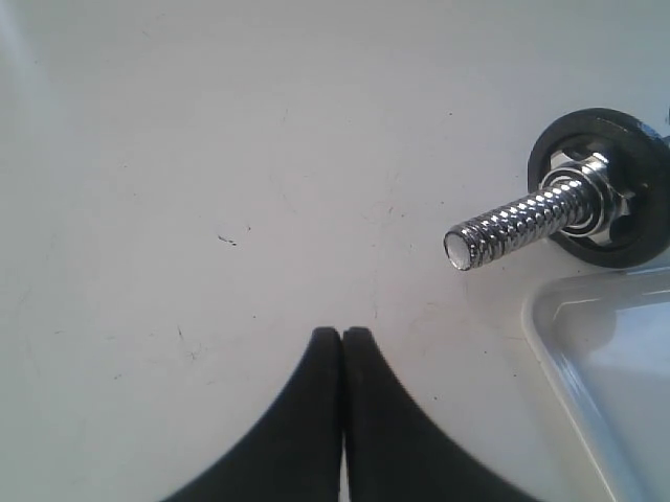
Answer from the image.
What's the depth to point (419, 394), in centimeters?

22.4 centimeters.

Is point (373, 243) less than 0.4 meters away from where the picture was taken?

Yep.

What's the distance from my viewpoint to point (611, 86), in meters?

0.429 meters.

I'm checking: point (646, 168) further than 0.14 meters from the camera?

Yep.

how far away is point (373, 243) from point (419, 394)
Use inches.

3.6 inches.

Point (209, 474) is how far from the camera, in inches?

2.6 inches.

